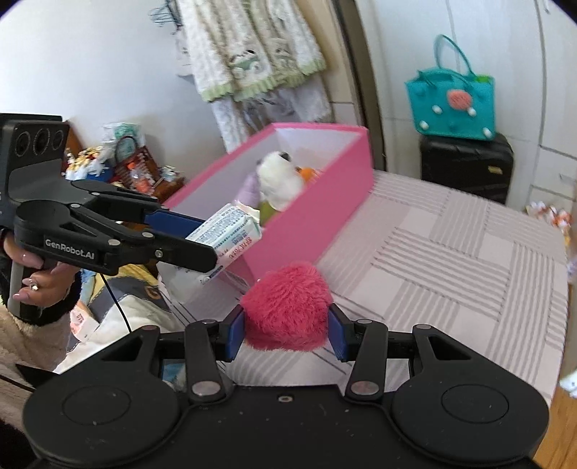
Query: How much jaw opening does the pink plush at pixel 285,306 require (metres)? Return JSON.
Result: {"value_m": 0.046}
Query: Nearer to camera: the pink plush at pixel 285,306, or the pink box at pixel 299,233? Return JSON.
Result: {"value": "pink plush"}
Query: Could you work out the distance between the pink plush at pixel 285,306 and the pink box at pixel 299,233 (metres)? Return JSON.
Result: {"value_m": 0.177}
